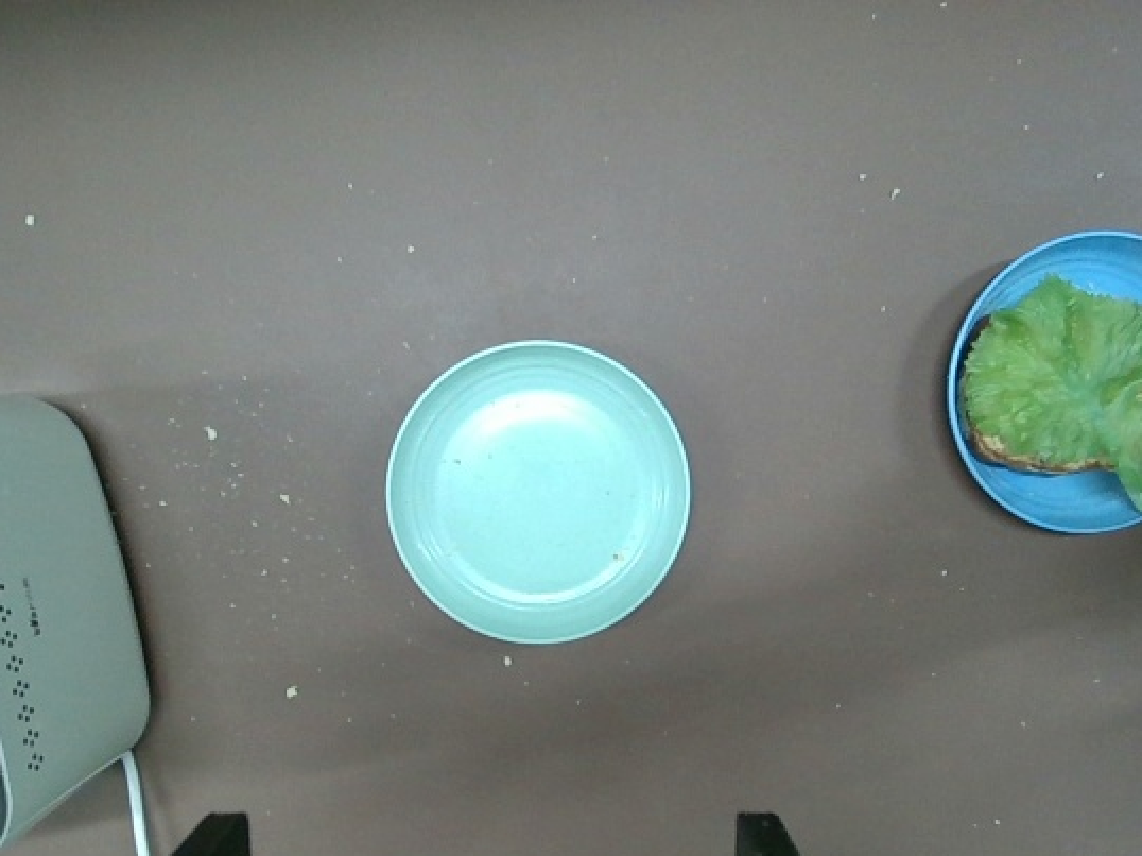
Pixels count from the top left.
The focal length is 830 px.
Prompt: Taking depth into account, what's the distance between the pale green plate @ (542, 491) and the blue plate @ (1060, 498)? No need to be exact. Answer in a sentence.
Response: The pale green plate @ (542, 491) and the blue plate @ (1060, 498) are 357 millimeters apart.

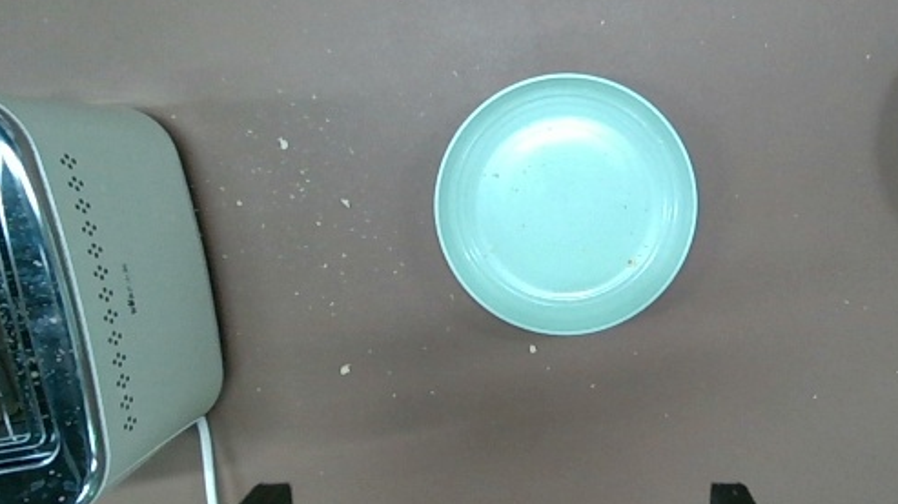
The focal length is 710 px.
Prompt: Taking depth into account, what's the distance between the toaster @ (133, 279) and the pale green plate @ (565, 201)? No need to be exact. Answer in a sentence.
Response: The toaster and the pale green plate are 300 millimeters apart.

